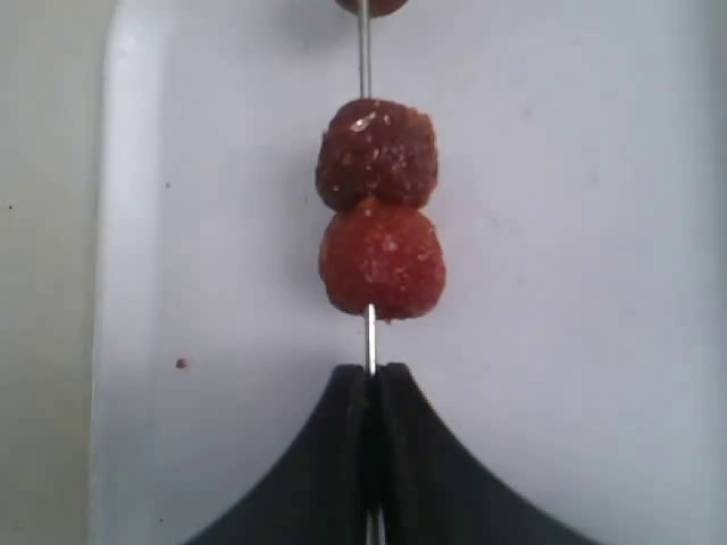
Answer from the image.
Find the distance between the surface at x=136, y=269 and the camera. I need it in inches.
7.4 in
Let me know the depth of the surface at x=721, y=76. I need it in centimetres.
11.1 cm
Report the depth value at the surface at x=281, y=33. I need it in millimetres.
171 mm
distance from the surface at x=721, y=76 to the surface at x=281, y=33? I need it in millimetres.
117 mm
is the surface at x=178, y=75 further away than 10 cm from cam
yep
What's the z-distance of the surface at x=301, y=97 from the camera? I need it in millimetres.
165 mm
